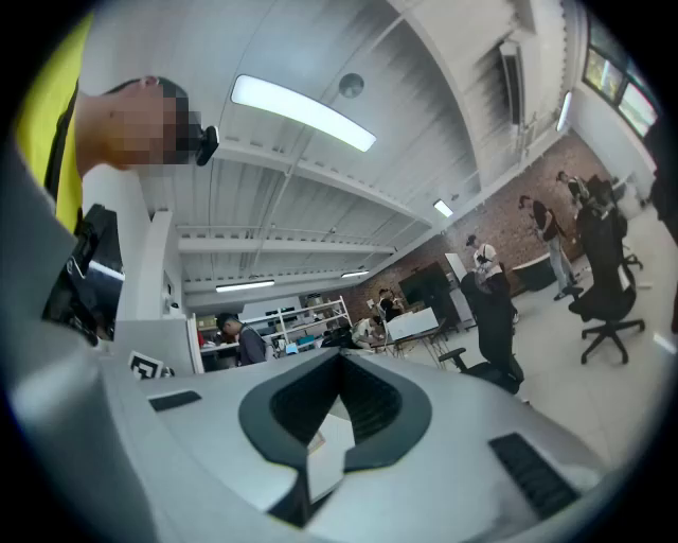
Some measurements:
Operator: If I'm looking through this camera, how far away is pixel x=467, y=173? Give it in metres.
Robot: about 2.65 m
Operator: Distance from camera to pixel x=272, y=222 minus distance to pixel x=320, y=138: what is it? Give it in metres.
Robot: about 0.93 m
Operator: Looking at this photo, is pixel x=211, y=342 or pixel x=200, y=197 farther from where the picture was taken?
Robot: pixel x=211, y=342
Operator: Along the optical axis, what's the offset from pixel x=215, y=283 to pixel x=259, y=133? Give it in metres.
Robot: about -2.06 m
